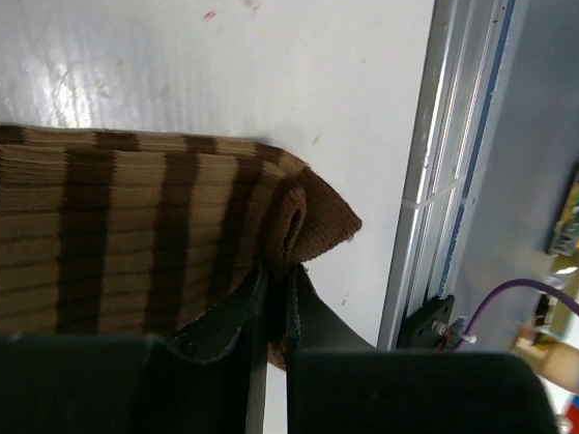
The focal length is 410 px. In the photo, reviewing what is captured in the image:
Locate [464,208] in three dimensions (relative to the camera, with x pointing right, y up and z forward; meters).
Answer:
(0.129, 0.006, 0.296)

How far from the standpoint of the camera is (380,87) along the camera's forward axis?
0.181 m

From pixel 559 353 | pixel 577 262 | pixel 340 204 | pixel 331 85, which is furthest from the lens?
pixel 577 262

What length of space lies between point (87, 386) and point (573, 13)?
422mm

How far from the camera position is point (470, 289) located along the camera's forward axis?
397 millimetres

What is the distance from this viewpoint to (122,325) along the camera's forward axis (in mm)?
123

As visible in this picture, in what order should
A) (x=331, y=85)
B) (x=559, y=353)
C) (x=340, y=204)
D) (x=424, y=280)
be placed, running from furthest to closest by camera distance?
(x=559, y=353), (x=424, y=280), (x=331, y=85), (x=340, y=204)

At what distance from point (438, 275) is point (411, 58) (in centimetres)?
18.5

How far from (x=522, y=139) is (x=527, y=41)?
0.314 ft

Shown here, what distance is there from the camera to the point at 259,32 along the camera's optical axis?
127mm

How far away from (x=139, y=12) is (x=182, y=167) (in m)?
0.040

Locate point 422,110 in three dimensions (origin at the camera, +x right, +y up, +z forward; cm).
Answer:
(7.0, 5.7, 21.4)

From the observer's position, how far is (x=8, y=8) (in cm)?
8.4

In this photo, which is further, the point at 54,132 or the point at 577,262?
the point at 577,262

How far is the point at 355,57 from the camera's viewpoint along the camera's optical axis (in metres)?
0.163

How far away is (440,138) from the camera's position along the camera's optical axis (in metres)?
0.236

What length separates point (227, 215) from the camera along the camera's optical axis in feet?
0.442

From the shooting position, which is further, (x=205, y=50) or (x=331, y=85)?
(x=331, y=85)

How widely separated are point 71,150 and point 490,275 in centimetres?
44.0

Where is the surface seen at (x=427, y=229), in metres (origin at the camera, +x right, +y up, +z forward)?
(0.092, -0.008, 0.269)

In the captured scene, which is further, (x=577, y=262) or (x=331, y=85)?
(x=577, y=262)

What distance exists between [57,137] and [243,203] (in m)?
0.058

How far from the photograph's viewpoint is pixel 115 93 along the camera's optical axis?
0.104 metres
